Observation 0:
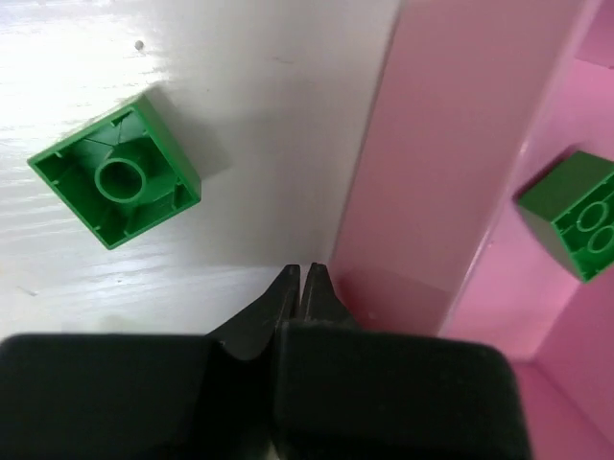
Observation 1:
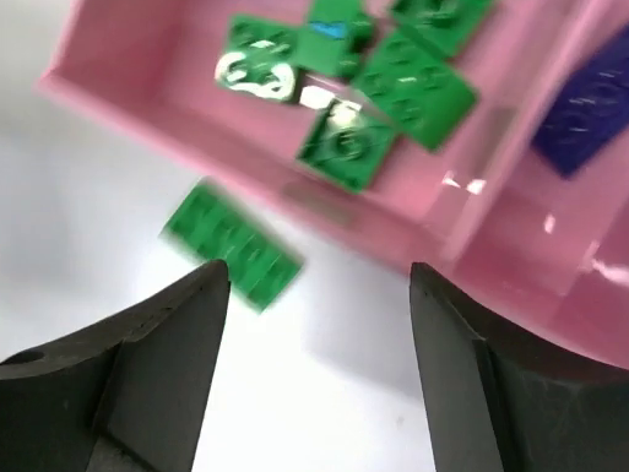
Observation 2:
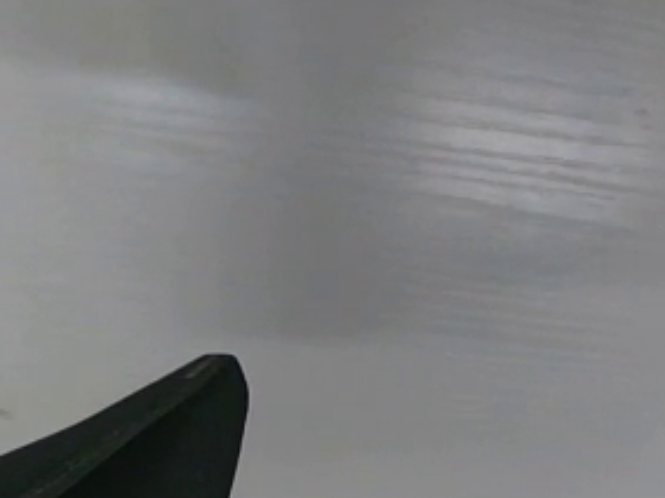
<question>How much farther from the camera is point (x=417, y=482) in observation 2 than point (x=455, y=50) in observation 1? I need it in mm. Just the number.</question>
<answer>78</answer>
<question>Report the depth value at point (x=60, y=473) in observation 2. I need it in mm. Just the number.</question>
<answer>103</answer>
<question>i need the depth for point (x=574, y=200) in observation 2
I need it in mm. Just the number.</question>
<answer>211</answer>
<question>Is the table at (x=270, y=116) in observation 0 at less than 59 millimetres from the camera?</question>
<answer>No.</answer>
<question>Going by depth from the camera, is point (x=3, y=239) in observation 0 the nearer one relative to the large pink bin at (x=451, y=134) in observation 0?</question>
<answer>No.</answer>
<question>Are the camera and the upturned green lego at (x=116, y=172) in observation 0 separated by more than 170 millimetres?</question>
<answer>No.</answer>
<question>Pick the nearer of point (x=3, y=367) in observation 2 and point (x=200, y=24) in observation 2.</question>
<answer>point (x=200, y=24) in observation 2</answer>
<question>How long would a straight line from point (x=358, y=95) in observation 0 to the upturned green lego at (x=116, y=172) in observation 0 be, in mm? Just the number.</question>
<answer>81</answer>
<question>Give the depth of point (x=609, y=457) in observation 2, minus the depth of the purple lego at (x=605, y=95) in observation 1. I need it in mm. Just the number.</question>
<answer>80</answer>
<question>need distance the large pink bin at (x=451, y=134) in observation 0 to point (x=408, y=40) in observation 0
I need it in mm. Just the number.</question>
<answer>39</answer>
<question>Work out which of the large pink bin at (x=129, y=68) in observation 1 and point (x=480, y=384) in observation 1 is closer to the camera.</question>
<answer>point (x=480, y=384) in observation 1</answer>
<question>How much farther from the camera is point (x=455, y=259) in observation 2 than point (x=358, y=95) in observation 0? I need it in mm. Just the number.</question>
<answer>89</answer>
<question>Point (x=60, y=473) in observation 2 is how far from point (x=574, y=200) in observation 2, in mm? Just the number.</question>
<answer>142</answer>
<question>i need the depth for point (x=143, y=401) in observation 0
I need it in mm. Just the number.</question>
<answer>31</answer>
